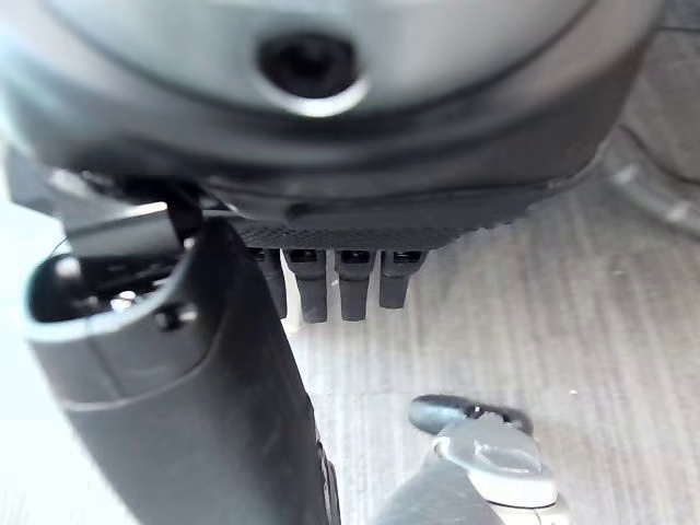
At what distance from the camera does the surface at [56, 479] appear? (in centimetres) Depth: 68.7 cm.
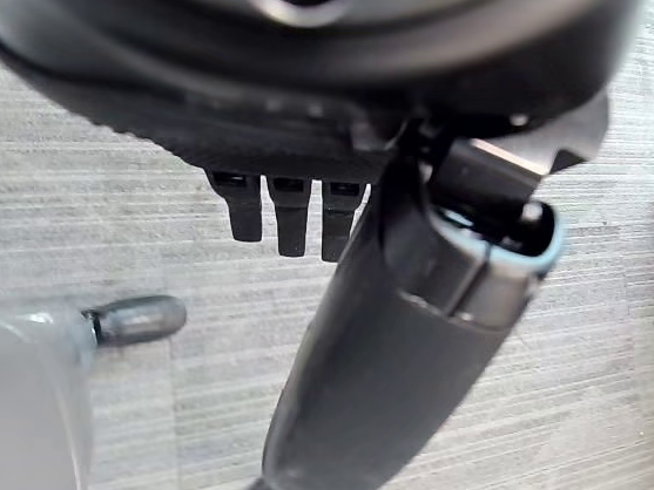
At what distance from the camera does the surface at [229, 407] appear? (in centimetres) Depth: 57.9 cm.
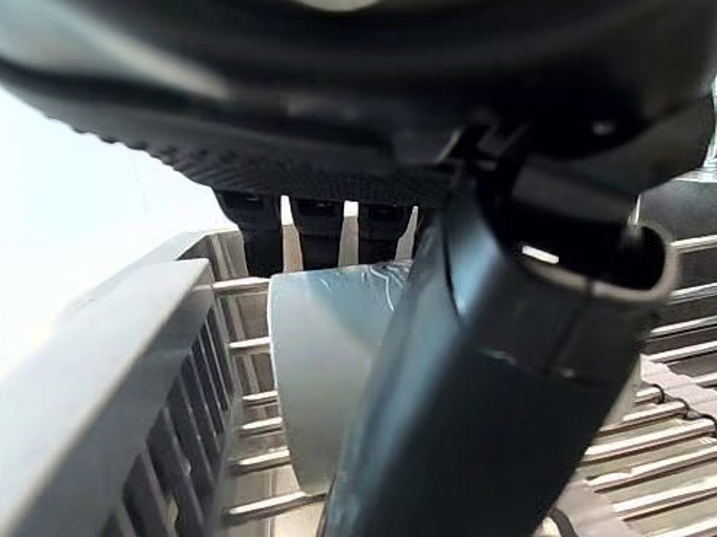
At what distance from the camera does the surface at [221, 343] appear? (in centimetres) Depth: 18.0 cm.
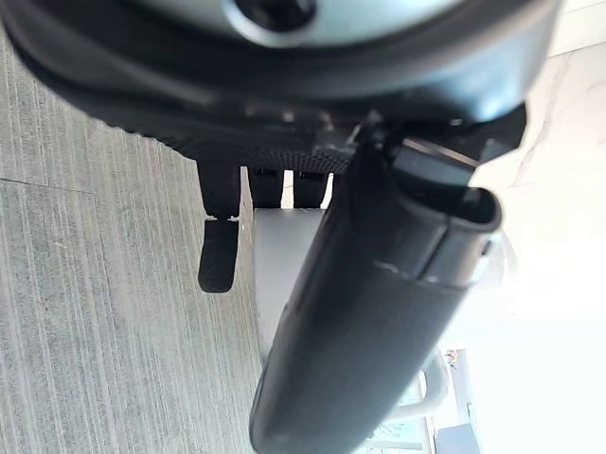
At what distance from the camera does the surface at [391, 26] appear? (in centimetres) Depth: 4.2 cm.
